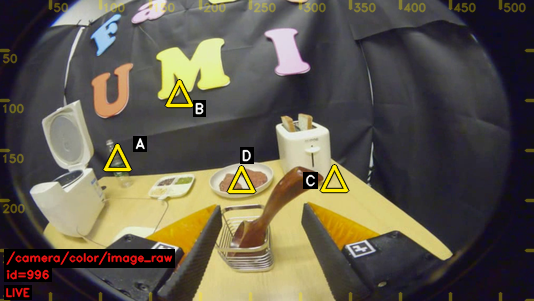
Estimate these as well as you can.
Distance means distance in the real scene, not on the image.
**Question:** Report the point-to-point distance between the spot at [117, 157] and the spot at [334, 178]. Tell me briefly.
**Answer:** About 79.2 cm, straight-line.

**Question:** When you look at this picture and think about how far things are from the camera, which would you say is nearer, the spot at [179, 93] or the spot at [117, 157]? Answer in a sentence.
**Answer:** The spot at [117, 157] is nearer.

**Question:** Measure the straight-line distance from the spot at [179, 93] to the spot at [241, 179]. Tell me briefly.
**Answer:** About 52.6 cm apart.

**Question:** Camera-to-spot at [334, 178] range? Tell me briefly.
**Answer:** Approximately 45.8 cm.

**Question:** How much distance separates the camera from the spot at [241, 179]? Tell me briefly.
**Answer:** 54.2 cm.

